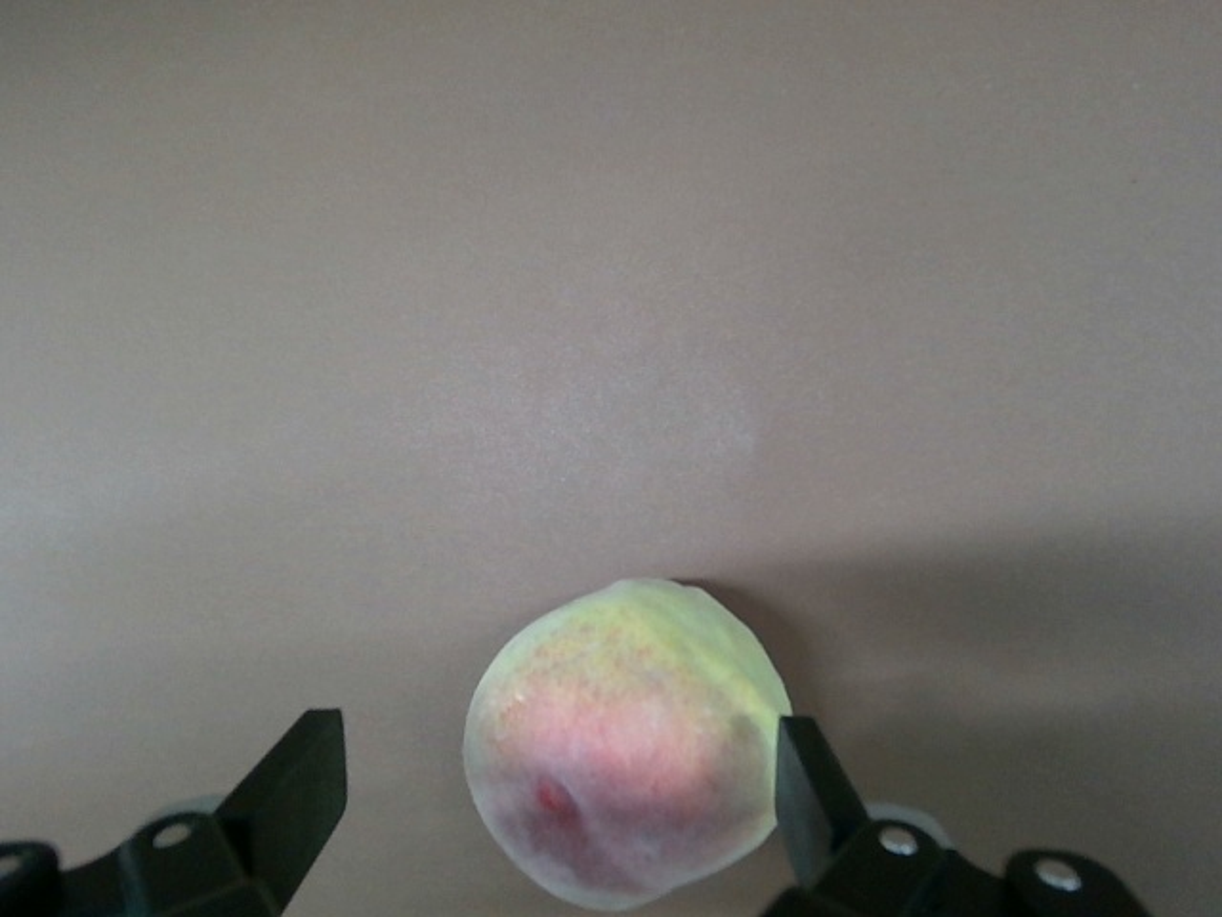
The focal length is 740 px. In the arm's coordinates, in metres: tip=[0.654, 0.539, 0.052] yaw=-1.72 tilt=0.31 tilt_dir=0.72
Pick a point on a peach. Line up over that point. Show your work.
Peach: at (621, 767)
Spot straight below the gripper: (575, 723)
Gap right in the image ~ 0.011 m
Gap up in the image ~ -0.008 m
Image right, in the arm's axes = (cos(yaw), sin(yaw)) = (cos(-1.72), sin(-1.72)) = (-0.149, -0.989)
Image up, in the arm's axes = (-sin(yaw), cos(yaw)) = (0.989, -0.149)
Move = gap right * image right + gap up * image up = 0.011 * (-0.149, -0.989) + (-0.008) * (0.989, -0.149) = (-0.010, -0.010) m
Target = tip + move = (0.654, 0.539) + (-0.010, -0.010) = (0.644, 0.529) m
Distance to move = sqrt((-0.010)**2 + (-0.010)**2) = 0.014 m
Lined up already (within 0.02 m)? 0.014 < 0.02, so yes
